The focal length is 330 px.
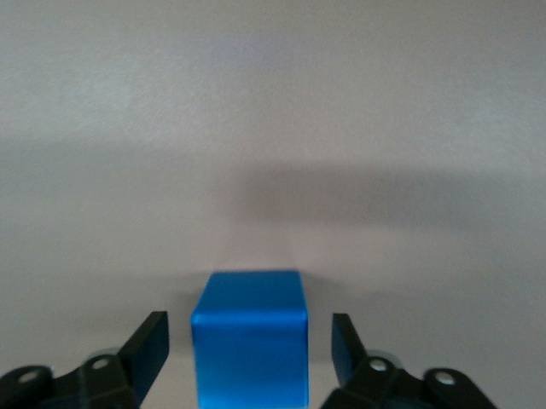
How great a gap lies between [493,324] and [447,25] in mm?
163

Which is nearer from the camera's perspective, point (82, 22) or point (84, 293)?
point (82, 22)

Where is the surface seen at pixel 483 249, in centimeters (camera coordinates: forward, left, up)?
(17.9, -11.4, -2.4)

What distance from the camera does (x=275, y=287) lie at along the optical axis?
0.164 m

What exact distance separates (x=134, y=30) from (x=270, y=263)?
0.138 metres

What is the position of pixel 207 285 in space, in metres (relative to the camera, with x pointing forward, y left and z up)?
(0.168, 0.034, -0.041)

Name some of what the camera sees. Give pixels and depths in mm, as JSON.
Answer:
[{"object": "blue block", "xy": [249, 342], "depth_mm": 141}]

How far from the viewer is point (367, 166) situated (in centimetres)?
17.2

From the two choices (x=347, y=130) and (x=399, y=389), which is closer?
(x=399, y=389)

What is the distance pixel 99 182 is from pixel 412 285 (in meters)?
0.179

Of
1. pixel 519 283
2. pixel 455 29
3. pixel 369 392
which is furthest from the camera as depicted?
pixel 519 283

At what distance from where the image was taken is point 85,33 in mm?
161

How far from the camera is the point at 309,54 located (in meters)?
0.162

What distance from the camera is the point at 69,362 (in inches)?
7.65

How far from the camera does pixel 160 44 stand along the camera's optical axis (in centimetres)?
16.2

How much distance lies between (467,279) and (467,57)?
11.7 centimetres

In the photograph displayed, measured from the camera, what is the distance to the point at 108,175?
0.571ft

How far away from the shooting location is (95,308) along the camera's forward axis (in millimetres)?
188
